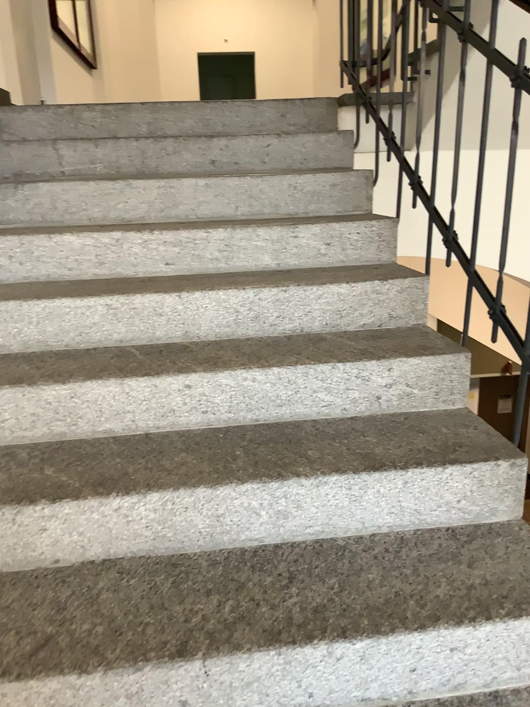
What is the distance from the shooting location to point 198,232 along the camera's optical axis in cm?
211

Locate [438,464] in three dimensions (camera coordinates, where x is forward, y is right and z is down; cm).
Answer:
(133, 40, 27)

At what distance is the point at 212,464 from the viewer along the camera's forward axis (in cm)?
134

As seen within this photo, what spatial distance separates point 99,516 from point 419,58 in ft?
7.54

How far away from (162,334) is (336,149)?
1353 mm

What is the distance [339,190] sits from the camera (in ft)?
7.50

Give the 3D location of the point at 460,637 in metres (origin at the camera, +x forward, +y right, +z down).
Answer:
(1.09, 0.37, 0.54)

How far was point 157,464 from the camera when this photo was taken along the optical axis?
4.40ft

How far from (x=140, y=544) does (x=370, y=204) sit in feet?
5.29

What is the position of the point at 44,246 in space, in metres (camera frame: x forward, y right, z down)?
(1.98, -0.74, -0.34)

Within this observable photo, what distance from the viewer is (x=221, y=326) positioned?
5.75ft

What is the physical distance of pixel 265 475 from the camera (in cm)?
130

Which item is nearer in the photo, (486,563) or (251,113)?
(486,563)

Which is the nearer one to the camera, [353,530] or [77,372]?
[353,530]

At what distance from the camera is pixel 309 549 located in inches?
46.2

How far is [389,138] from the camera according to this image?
79.7 inches

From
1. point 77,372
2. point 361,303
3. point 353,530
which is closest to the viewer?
point 353,530

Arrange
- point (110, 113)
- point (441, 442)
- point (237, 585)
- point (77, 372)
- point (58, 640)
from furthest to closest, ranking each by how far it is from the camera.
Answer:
point (110, 113) → point (77, 372) → point (441, 442) → point (237, 585) → point (58, 640)

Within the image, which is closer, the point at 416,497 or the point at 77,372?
the point at 416,497

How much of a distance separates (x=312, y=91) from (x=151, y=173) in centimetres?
133

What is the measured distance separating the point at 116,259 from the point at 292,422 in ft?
2.78

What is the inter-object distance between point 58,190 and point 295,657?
71.8 inches

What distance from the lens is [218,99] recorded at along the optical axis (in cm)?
297
